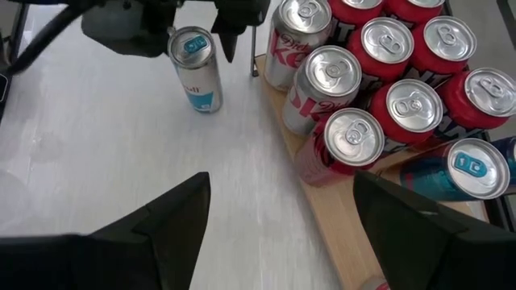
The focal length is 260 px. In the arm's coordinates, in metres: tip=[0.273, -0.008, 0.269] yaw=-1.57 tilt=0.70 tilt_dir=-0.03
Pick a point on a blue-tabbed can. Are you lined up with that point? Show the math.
Blue-tabbed can: pixel (457, 172)
Where the gripper would land, going straight down: (260, 225)
Gap right in the image ≈ 0.160 m
Gap up in the image ≈ 0.033 m
Image right, in the arm's axes = (cos(yaw), sin(yaw)) = (cos(-1.57), sin(-1.57)) = (0.001, -1.000)
Image up, in the arm's axes = (-sin(yaw), cos(yaw)) = (1.000, 0.001)
Move = gap right * image right + gap up * image up = 0.160 * (0.001, -1.000) + 0.033 * (1.000, 0.001) = (0.033, -0.160) m
New position = tip + move = (0.273, -0.008) + (0.033, -0.160) = (0.306, -0.168) m
Length of the move = sqrt(0.033^2 + (-0.160)^2) = 0.163 m
Lined up (within 0.02 m)? 0.163 >= 0.02, so no
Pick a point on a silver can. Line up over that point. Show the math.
Silver can: pixel (190, 43)
Where the gripper would land, going straight down: (260, 225)
Gap right in the image ≈ -0.082 m
Gap up in the image ≈ 0.185 m
Image right, in the arm's axes = (cos(yaw), sin(yaw)) = (cos(-1.57), sin(-1.57)) = (0.001, -1.000)
Image up, in the arm's axes = (-sin(yaw), cos(yaw)) = (1.000, 0.001)
Move = gap right * image right + gap up * image up = -0.082 * (0.001, -1.000) + 0.185 * (1.000, 0.001) = (0.185, 0.082) m
New position = tip + move = (0.273, -0.008) + (0.185, 0.082) = (0.458, 0.074) m
Length of the move = sqrt(0.185^2 + 0.082^2) = 0.202 m
Already lined up (within 0.02 m)? 0.202 >= 0.02, so no
